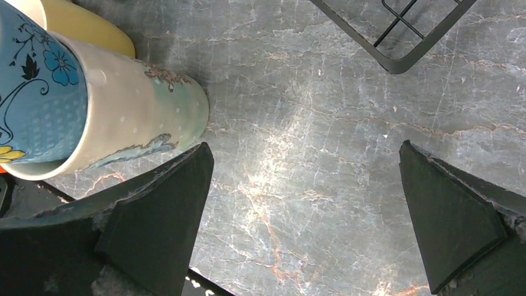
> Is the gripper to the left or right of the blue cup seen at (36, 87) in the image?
right
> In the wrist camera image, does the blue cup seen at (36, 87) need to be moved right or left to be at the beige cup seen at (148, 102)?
right
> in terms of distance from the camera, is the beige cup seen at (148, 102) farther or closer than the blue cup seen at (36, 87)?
farther
